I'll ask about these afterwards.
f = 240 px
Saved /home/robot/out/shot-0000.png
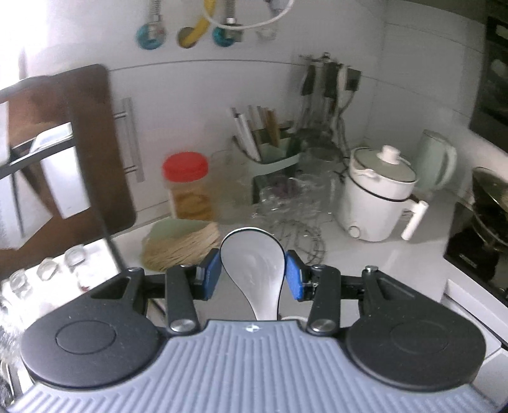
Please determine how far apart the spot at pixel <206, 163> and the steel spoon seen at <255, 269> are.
34.6 cm

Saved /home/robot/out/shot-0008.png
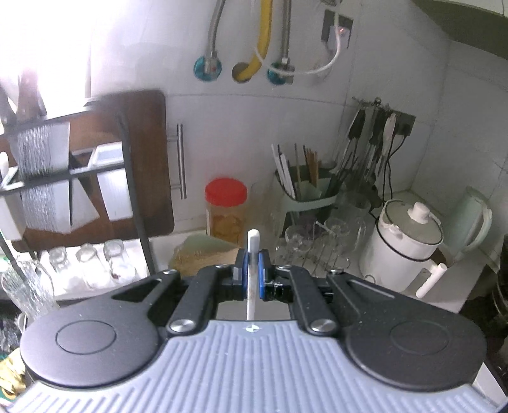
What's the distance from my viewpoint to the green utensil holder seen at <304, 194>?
59.4 cm

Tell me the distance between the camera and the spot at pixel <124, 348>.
4.7 cm

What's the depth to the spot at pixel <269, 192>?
60.3 cm

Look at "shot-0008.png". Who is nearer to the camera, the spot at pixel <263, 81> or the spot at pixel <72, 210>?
the spot at pixel <72, 210>

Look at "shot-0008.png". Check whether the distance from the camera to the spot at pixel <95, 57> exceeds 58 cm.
no

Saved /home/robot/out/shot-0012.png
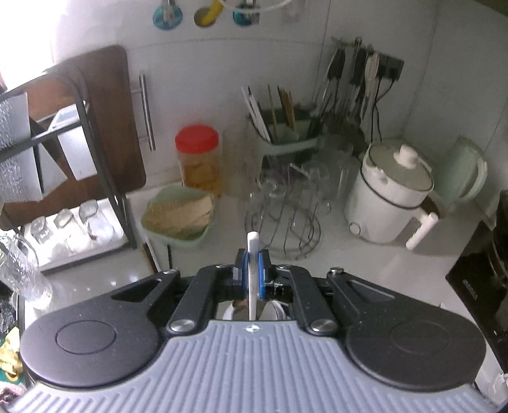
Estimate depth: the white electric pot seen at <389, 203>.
42.9 cm

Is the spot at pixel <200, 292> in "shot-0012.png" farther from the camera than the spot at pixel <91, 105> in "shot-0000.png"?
no

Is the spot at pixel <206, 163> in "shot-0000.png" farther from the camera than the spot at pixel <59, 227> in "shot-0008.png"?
yes

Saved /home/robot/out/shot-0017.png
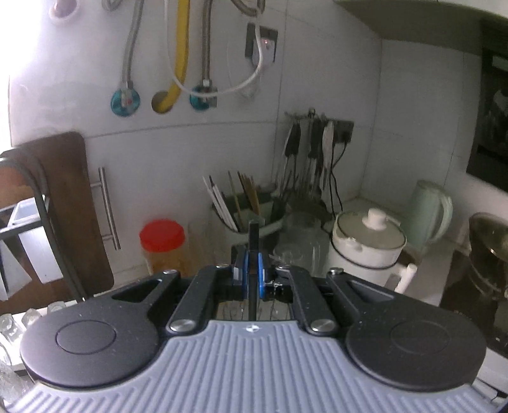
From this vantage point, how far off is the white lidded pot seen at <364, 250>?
42.4 cm

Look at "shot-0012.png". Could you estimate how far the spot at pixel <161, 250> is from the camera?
46.2 cm

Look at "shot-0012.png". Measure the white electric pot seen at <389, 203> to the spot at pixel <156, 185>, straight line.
55.6 cm

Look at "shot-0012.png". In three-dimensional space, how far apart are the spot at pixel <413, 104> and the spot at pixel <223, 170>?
92.4 cm

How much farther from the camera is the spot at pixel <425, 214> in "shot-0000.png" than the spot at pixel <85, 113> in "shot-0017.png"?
33.6 cm

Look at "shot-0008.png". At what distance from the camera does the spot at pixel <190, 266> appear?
46.1 cm

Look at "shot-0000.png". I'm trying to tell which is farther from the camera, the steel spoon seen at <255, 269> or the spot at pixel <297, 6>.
the spot at pixel <297, 6>

